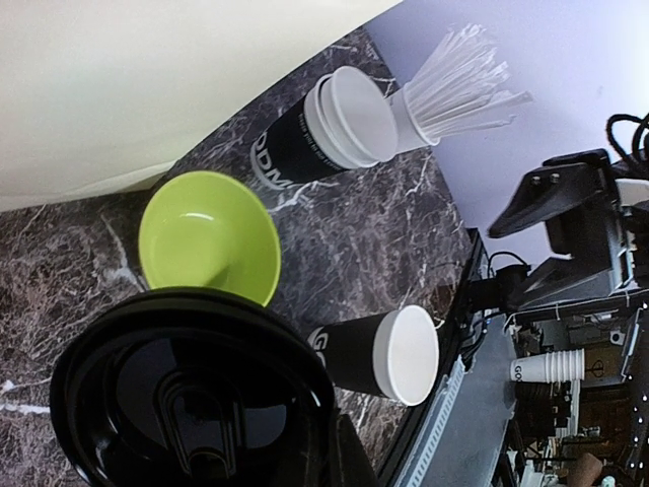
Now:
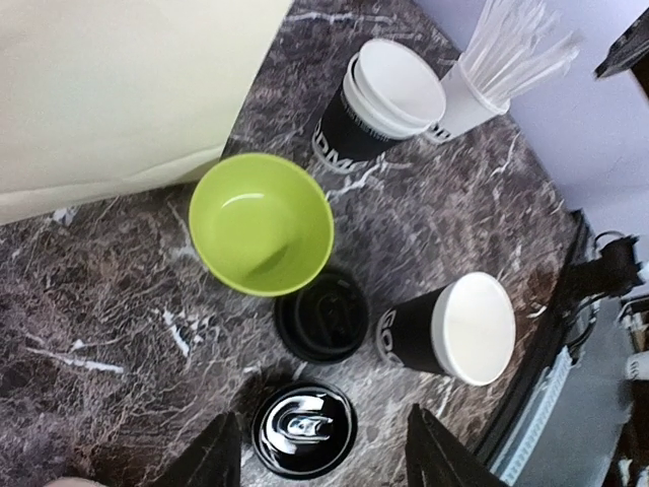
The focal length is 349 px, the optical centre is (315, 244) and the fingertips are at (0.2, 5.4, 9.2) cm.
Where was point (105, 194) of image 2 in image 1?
[34, 204]
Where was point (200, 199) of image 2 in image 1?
[149, 220]
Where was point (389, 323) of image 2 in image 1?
[322, 345]
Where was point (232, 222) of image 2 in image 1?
[176, 244]
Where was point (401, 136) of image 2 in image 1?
[353, 167]
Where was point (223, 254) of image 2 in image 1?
[165, 277]
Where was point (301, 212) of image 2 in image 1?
[246, 235]
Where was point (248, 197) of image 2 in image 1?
[194, 217]
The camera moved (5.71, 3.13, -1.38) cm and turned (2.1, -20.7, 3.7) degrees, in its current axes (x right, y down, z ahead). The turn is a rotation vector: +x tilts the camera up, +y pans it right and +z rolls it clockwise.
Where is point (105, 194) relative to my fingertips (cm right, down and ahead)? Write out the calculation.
Match in image 1: (34, 204)
Lens distortion: too large to triangulate
Estimated depth: about 23.9 cm
Right of the camera: about -16.6 cm
Down from the camera: about -4.0 cm
Offset = (right, down, depth) - fingertips = (-16.6, -4.0, 23.9) - (0.2, 5.4, 9.2) = (-16.8, -9.4, 14.7) cm
Would closing now pinch that exact spot? no
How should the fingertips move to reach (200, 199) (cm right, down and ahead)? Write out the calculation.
Match in image 1: (149, 220)
Lens distortion: too large to triangulate
Estimated depth: about 24.9 cm
Right of the camera: about -8.6 cm
Down from the camera: about -3.4 cm
Offset = (right, down, depth) - fingertips = (-8.6, -3.4, 24.9) - (0.2, 5.4, 9.2) = (-8.8, -8.8, 15.7) cm
Would closing now pinch that exact spot? no
